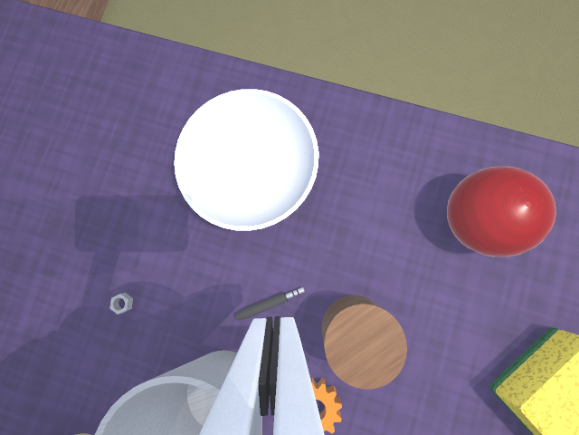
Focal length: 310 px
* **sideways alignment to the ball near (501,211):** 12 cm right.
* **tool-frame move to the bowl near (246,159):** 3 cm left; 7 cm up; 11 cm forward.
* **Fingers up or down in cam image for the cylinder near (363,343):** Down.
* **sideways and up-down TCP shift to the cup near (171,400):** 7 cm left; 8 cm down.
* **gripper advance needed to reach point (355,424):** 5 cm.
